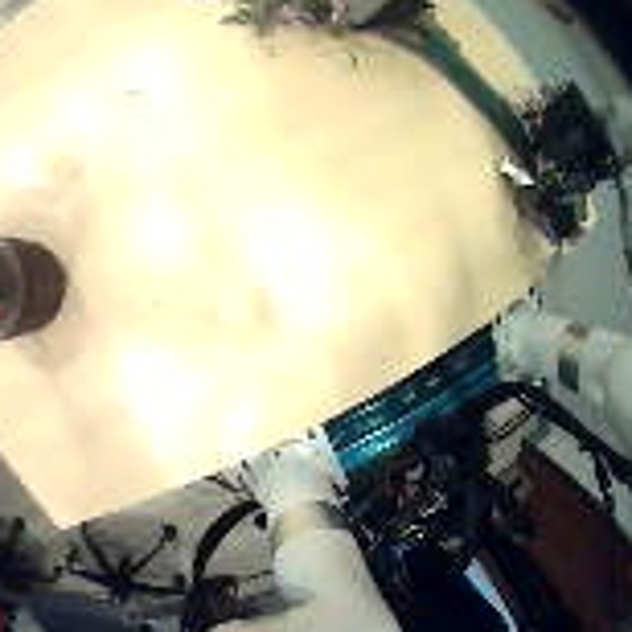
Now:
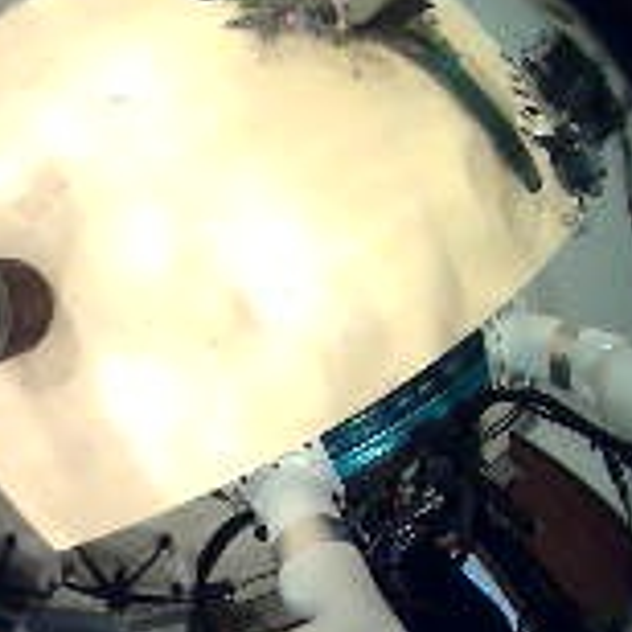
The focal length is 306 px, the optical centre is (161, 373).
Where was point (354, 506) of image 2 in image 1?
[357, 501]
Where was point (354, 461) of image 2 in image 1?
[358, 454]
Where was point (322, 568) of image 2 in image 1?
[317, 554]
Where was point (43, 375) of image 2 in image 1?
[53, 352]
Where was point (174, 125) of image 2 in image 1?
[186, 115]
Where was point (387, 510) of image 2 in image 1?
[391, 509]
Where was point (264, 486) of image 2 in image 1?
[266, 473]
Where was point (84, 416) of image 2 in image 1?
[92, 395]
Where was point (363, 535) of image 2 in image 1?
[365, 531]
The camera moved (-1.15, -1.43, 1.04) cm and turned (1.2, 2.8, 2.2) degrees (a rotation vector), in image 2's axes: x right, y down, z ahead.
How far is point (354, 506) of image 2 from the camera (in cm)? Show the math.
Match in image 1: (357, 501)
Lens distortion: too large to triangulate
Depth by eye ≈ 47.7 cm
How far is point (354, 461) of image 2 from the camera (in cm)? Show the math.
Match in image 1: (358, 454)
Lens distortion: too large to triangulate
Depth by eye ≈ 42.5 cm
